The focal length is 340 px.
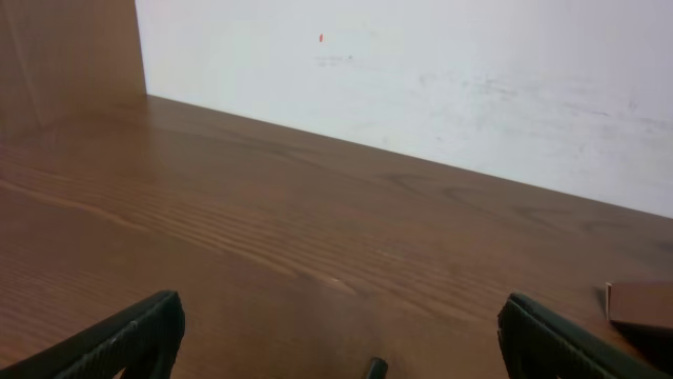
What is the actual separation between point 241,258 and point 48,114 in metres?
0.449

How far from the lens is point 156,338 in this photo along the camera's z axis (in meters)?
0.086

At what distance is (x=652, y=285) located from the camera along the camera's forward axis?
30.6cm

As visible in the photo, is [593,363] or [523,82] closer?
[593,363]

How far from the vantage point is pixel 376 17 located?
0.530 m

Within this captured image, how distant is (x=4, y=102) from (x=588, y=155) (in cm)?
86.8

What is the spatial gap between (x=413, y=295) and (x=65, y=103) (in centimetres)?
61.8

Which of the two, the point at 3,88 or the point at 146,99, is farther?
the point at 146,99

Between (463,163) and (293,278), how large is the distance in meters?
0.397

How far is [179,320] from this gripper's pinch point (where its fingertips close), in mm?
46

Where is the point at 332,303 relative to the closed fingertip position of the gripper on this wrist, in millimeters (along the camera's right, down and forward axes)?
(-5, 70, 218)

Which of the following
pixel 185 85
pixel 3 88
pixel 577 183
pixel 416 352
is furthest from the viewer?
pixel 185 85

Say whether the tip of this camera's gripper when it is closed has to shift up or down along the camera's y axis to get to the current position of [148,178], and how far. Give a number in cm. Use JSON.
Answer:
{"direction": "up", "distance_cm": 4.9}

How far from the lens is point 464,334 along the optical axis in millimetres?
303

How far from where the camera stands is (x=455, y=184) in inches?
21.60

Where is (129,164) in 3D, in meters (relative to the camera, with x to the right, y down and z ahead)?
(-0.290, -0.035, 0.470)

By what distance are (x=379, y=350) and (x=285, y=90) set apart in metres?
0.489

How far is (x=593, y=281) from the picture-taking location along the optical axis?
0.390 meters

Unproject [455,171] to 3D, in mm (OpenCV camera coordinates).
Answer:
(202, -33, 591)

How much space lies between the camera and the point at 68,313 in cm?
26.8

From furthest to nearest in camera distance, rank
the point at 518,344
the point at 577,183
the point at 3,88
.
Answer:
the point at 577,183
the point at 3,88
the point at 518,344

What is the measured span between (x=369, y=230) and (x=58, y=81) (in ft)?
1.784

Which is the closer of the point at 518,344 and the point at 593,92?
the point at 518,344

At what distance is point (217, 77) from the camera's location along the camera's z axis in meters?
0.656

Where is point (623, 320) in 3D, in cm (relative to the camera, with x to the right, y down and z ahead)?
(27.3, 12.5, 32.5)

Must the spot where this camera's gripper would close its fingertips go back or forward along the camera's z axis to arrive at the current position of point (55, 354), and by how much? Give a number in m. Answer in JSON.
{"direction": "back", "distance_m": 0.035}

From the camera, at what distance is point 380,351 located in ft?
0.910
